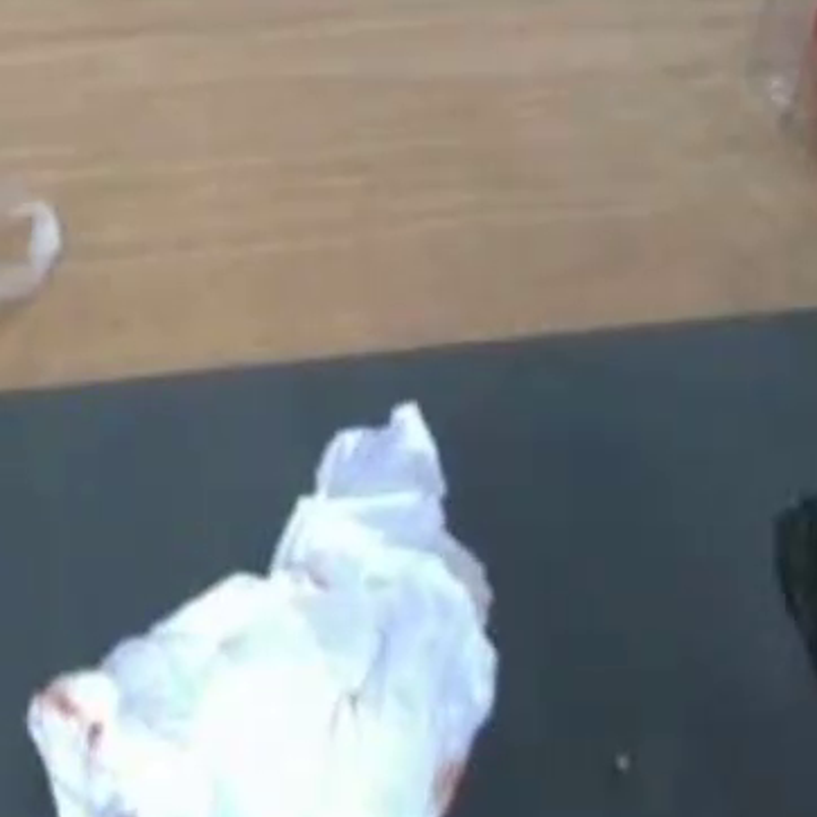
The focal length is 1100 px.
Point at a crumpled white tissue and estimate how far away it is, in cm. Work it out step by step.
Position in the image: (280, 752)
Endpoints: (28, 713), (462, 771)
Span in the image = sqrt((462 - 28)**2 + (771 - 713)**2) = 438 px
Real span ~ 6.7 cm
Distance from the camera = focal length * real span / span in the image = 1100 * 6.7 / 438 = 16.8 cm
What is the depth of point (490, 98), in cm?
32.9
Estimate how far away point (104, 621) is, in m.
0.217
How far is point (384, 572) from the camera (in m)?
0.179
